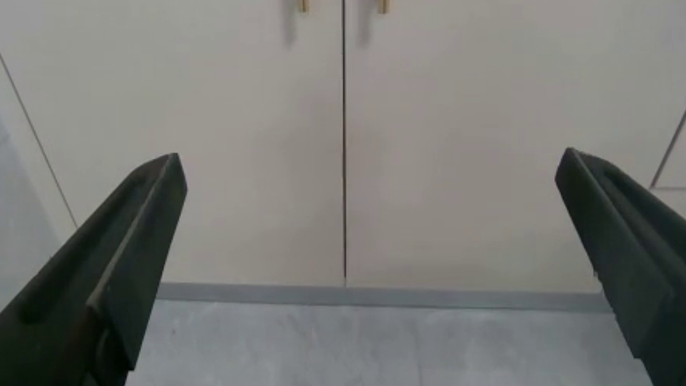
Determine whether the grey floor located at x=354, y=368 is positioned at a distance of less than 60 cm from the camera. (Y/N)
N.
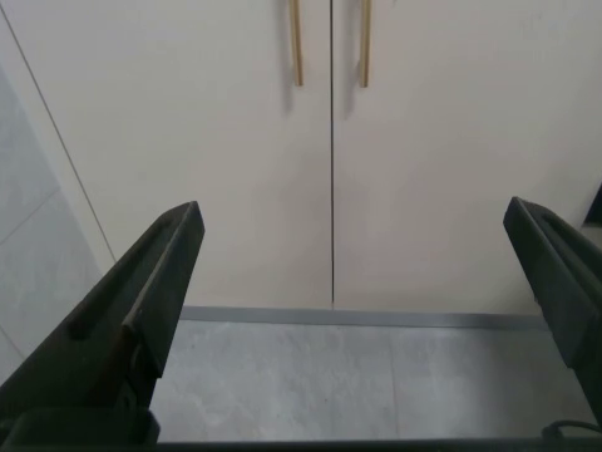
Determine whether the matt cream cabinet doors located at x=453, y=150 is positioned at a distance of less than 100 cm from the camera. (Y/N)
Y.
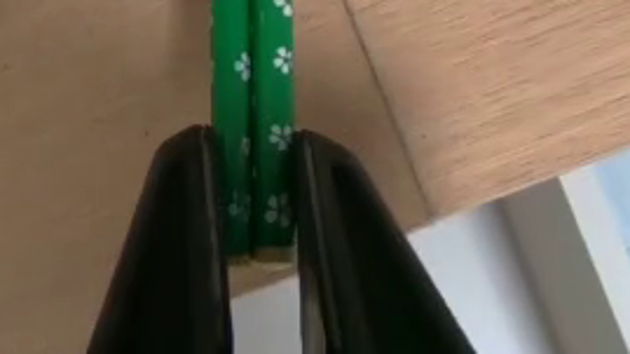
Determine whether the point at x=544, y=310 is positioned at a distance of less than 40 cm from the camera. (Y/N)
N.
